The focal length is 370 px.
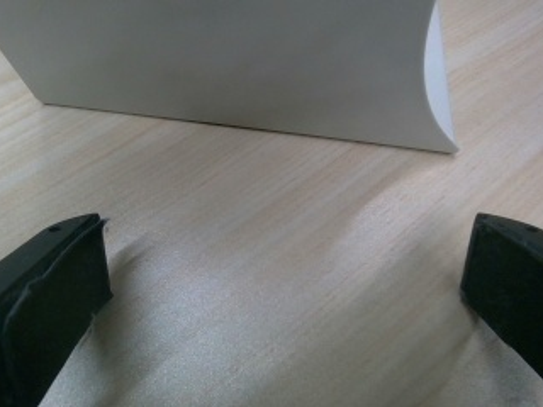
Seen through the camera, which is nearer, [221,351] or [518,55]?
[221,351]

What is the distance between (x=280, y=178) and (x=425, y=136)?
0.046 m

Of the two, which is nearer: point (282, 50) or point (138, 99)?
point (282, 50)

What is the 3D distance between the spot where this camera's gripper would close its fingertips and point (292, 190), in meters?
0.012

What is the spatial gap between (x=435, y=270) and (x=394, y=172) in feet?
0.107

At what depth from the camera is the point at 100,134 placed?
0.120 m

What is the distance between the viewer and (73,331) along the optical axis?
0.067 m

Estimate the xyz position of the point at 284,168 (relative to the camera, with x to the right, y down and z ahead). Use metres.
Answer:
(0.004, -0.011, 0.118)

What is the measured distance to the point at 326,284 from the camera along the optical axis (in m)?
0.101

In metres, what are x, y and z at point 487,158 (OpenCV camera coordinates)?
(0.070, -0.015, 0.124)

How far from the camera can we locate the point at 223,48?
9.5 centimetres

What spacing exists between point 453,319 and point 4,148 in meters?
0.145

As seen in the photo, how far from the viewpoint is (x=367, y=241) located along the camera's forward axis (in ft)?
0.354

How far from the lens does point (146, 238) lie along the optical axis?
0.104 metres

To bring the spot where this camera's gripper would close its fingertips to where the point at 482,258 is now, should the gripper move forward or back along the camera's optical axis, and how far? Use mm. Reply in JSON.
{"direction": "back", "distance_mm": 31}

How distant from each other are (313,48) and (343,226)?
1.96 inches

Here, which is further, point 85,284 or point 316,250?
point 316,250

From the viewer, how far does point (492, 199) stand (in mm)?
117

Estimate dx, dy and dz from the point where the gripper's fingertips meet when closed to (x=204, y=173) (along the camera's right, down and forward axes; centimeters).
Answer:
(-2.3, -1.7, 0.1)

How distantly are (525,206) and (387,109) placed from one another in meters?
0.053

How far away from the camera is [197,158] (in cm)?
11.7

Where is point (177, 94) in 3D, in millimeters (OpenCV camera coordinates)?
(-29, -34, 112)

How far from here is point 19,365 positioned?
0.052m

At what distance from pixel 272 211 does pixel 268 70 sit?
0.131 feet

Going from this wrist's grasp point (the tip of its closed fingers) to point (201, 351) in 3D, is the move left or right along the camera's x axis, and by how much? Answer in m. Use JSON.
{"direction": "left", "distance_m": 0.019}

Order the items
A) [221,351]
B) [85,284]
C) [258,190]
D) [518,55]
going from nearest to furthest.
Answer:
[85,284] < [221,351] < [258,190] < [518,55]

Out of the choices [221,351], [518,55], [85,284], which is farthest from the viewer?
[518,55]
